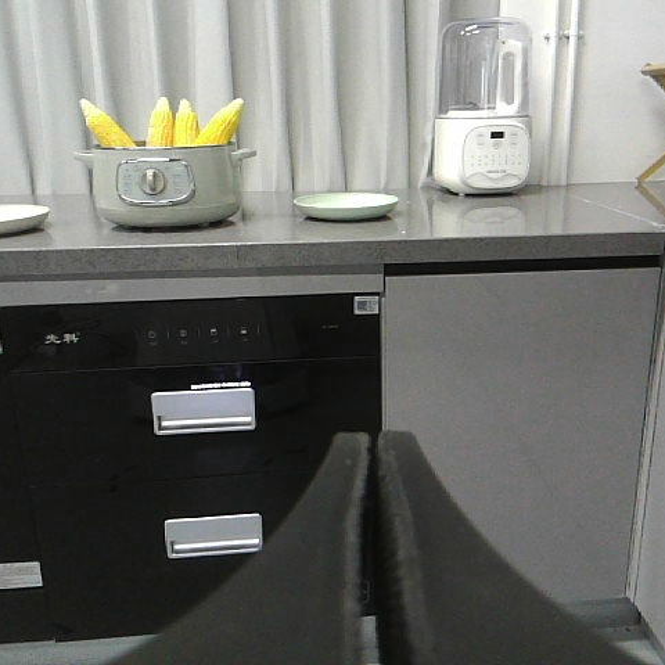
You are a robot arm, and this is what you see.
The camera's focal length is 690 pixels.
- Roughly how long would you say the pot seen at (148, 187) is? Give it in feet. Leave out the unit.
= 0.8
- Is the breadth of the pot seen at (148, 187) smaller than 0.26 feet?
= no
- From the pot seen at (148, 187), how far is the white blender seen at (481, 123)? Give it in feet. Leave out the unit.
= 2.3
